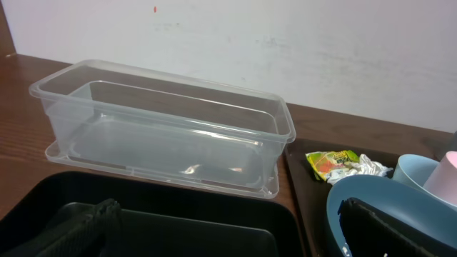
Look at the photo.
**If the gripper's shell got scuffed by the white tissue at pixel (367,167), which side, left or right in the camera's view, would the scuff most likely be on?**
right

**If the white tissue at pixel (367,167) tows the glossy pink cup at pixel (440,185) behind it, which way is the pair heading in the image, left or right?**
left

**Which half of the photo could you skip when looking for the glossy pink cup at pixel (440,185), left or right?**
left

